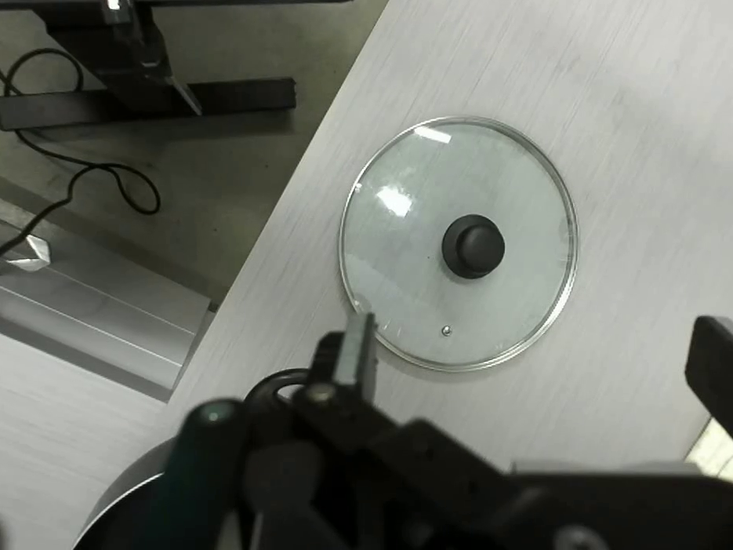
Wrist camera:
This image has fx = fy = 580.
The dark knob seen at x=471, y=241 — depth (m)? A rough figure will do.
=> 0.53 metres
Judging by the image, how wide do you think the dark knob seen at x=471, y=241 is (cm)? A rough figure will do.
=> 6 centimetres
